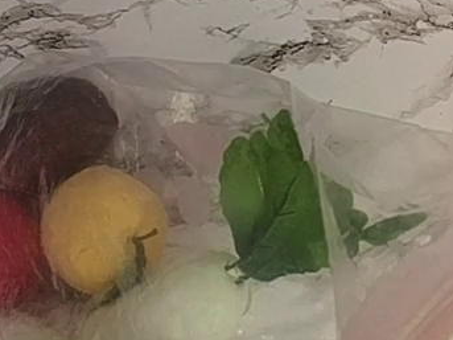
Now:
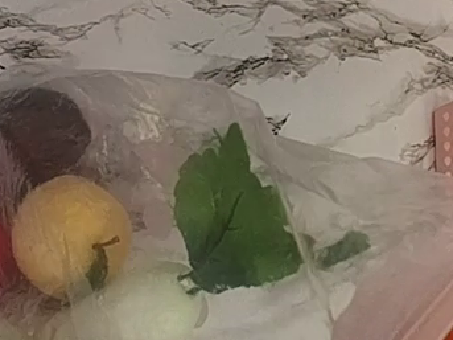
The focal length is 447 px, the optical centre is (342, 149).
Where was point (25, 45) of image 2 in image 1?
[51, 36]
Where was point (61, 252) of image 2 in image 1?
[91, 250]
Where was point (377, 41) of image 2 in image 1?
[419, 23]
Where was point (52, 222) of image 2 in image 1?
[81, 220]
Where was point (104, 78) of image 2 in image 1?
[135, 67]
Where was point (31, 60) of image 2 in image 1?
[57, 50]
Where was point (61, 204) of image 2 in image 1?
[91, 200]
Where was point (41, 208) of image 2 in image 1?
[69, 204]
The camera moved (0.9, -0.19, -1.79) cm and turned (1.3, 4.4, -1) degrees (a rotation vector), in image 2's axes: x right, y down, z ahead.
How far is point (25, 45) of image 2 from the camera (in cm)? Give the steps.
Match in image 1: (51, 36)
Lens distortion: too large to triangulate
Depth ≈ 27.3 cm
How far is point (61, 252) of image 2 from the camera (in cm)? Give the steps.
Match in image 1: (91, 250)
Lens distortion: too large to triangulate
Depth ≈ 21.3 cm
